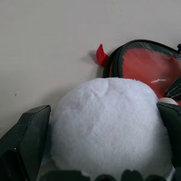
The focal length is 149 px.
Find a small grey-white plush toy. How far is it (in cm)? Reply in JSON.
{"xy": [108, 120], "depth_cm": 7.6}
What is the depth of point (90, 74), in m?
0.16
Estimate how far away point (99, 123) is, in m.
0.07
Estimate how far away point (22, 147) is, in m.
0.06
